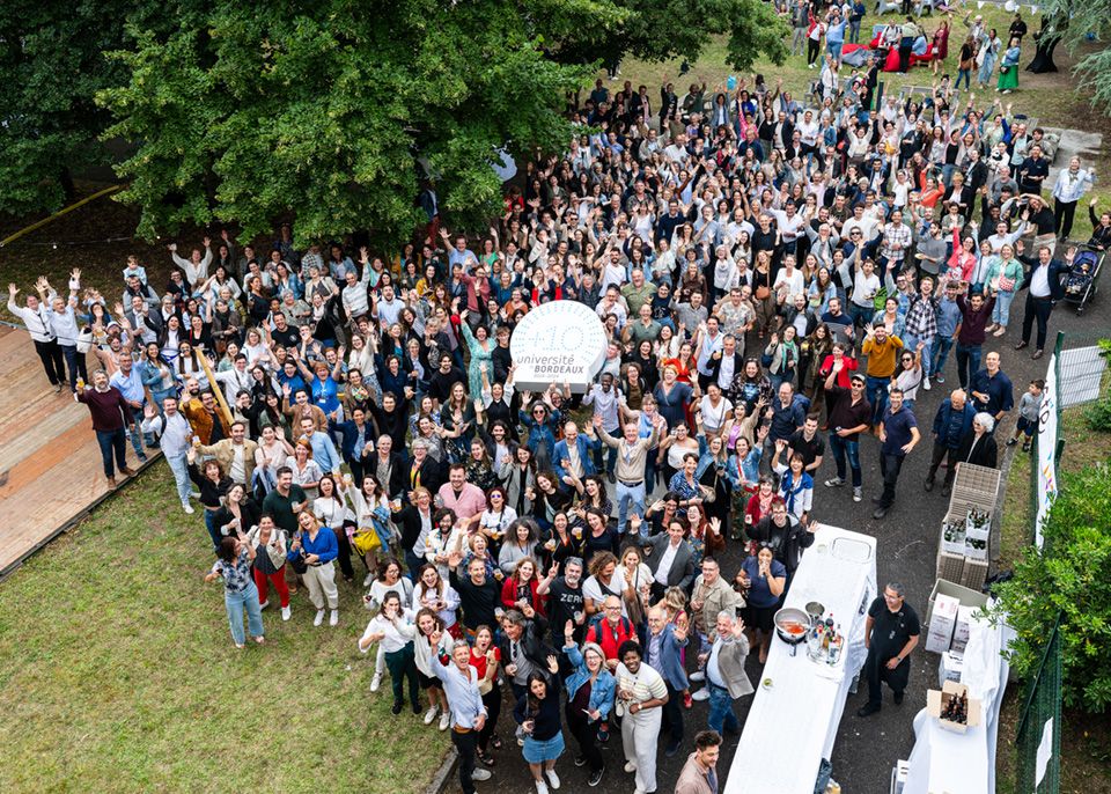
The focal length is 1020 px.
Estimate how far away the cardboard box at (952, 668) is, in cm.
942.2
